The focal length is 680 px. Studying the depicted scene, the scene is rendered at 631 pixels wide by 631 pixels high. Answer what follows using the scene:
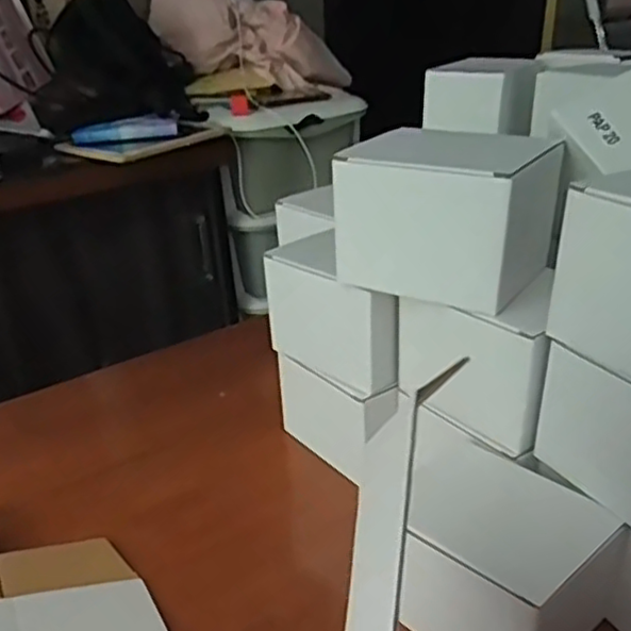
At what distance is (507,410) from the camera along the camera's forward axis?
0.421 meters

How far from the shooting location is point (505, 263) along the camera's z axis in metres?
0.406

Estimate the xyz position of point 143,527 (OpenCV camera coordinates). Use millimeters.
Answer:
(-132, 163, 504)

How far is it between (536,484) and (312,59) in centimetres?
129.4

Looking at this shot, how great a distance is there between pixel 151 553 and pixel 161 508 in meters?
0.058

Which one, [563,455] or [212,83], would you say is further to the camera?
[212,83]

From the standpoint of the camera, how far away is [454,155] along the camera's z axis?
49.1cm

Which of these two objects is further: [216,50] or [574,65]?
[216,50]

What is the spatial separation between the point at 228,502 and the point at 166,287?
901 mm

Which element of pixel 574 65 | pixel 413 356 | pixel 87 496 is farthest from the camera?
pixel 574 65

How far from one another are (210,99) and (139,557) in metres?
1.106

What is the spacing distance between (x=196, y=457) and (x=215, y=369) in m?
0.141

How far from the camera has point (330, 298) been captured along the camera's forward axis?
19.30 inches

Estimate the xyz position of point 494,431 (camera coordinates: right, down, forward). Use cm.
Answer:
(11.5, 7.6, 43.3)

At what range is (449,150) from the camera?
0.491 m

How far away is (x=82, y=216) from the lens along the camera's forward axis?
1215 millimetres

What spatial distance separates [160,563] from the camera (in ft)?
1.517

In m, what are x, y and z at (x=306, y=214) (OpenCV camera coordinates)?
(-0.008, -0.087, 0.643)

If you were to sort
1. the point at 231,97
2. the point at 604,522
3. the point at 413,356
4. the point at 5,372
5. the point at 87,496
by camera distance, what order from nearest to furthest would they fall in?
the point at 604,522 → the point at 413,356 → the point at 87,496 → the point at 5,372 → the point at 231,97

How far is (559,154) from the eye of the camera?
1.494 feet

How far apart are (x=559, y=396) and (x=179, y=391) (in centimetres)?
39.7

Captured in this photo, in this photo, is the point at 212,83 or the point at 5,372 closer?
the point at 5,372

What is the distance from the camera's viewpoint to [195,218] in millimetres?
1369
